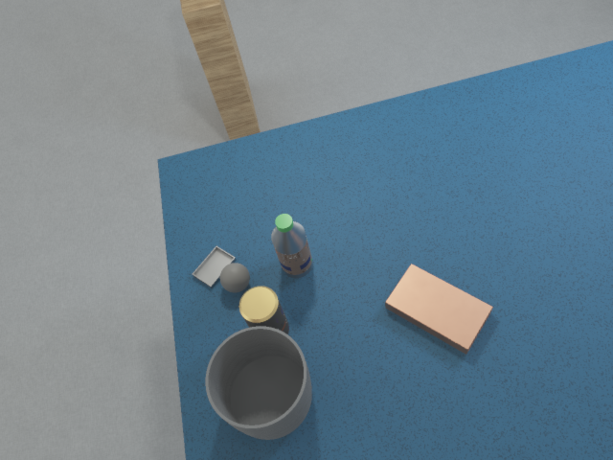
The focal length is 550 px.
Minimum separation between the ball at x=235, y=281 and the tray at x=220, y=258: 0.6 inches
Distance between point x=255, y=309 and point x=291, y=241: 5.4 inches
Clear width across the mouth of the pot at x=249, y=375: 5.9 inches
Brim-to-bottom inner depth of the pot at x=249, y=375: 4.5 inches
